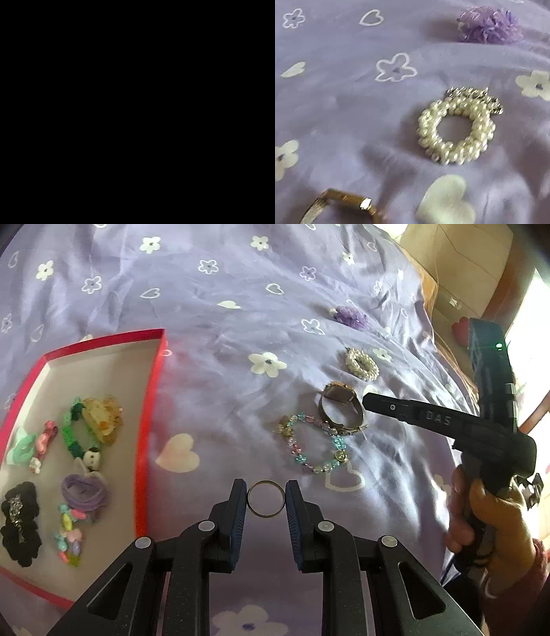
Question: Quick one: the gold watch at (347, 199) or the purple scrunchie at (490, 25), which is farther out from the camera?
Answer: the purple scrunchie

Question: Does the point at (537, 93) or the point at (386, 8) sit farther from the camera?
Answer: the point at (386, 8)

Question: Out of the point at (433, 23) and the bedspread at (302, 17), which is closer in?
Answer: the point at (433, 23)

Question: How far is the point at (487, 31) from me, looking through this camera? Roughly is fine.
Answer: about 26 centimetres

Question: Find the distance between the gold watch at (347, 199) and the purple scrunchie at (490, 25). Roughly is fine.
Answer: about 24 centimetres

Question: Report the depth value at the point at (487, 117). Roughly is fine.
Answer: about 18 centimetres

